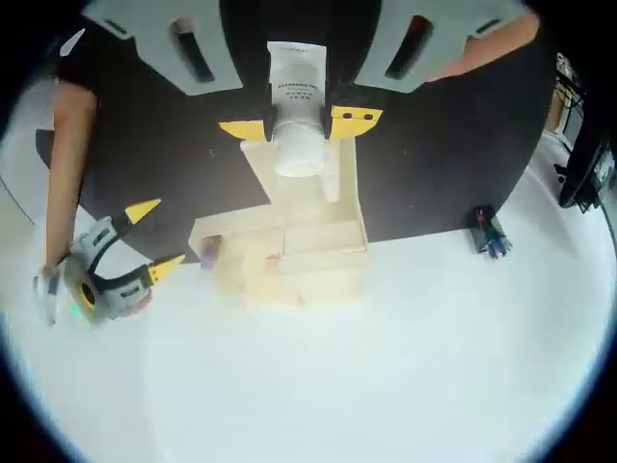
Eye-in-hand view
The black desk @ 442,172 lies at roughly 30.2 centimetres from the camera.
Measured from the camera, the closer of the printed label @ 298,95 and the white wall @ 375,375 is the printed label.
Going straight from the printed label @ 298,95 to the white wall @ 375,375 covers 49.1 centimetres.
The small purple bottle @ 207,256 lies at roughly 38.6 centimetres from the camera.
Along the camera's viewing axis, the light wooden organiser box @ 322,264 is 29.3 centimetres out.
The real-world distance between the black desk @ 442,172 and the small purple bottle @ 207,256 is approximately 48.9 centimetres.
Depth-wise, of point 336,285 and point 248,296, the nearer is point 336,285.
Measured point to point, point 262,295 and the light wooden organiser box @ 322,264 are 19.0 centimetres apart.
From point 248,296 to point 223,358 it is 21.3 centimetres.
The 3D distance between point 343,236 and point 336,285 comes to 9.4 centimetres.
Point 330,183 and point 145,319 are 76.7 centimetres apart.
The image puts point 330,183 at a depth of 30.6 centimetres.
